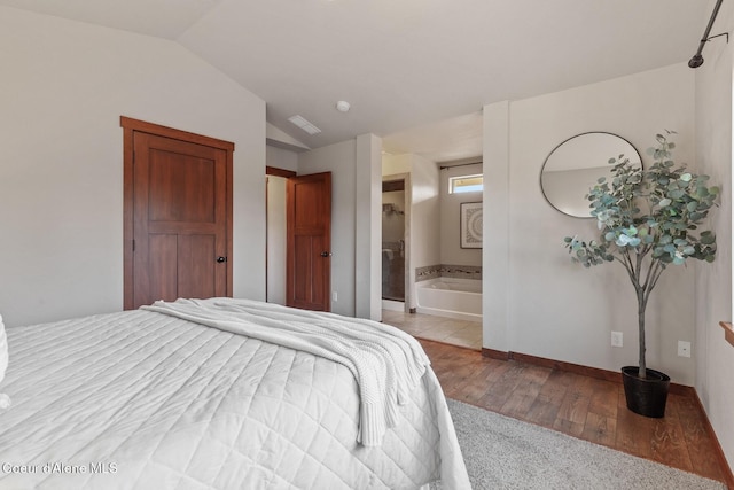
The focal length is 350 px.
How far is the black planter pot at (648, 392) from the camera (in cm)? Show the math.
Edge pixels: (647, 368), (647, 417)
Real size ≈ 30.2 cm
Size in the image = 417 − 368 = 49 px
Distance = focal length × real size ÷ size in the image = 350 × 30.2 ÷ 49 = 215.7 cm
